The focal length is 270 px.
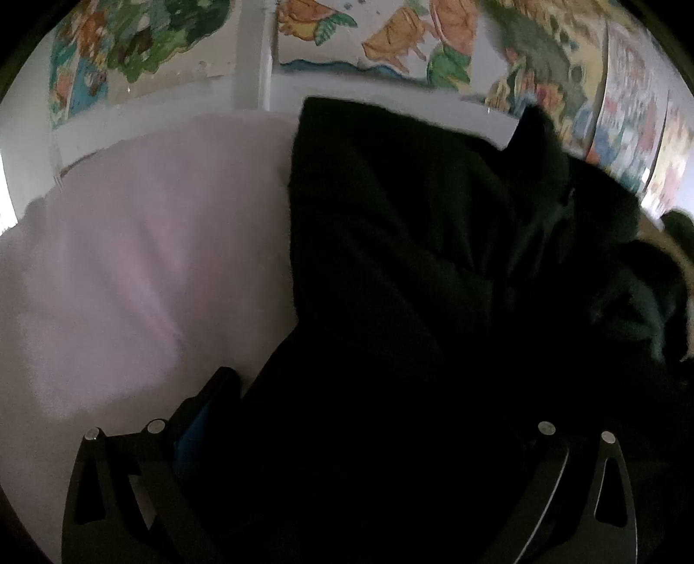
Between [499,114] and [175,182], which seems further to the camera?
[499,114]

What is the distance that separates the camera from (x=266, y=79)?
26.6 cm

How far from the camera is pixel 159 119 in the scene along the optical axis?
0.277 metres

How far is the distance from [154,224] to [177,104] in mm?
339

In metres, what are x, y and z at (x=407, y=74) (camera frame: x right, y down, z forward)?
(0.080, -0.295, 0.267)

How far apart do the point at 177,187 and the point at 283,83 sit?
270mm

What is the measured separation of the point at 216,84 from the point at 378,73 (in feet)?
0.756

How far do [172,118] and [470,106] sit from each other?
0.459 metres

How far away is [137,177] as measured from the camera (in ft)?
0.405

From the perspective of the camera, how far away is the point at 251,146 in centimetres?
16.5

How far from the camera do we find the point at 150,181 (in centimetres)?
12.2

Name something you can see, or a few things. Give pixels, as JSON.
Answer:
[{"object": "large black garment", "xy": [425, 260]}, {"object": "pale pink sheet", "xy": [129, 269]}]

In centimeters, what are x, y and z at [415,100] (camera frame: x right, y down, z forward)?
(9.4, -26.8, 29.6)

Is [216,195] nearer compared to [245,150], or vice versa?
[216,195]

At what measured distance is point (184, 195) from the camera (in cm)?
12.1

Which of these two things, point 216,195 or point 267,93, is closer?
point 216,195

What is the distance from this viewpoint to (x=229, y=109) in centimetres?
29.2

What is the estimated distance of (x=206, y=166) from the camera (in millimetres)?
142
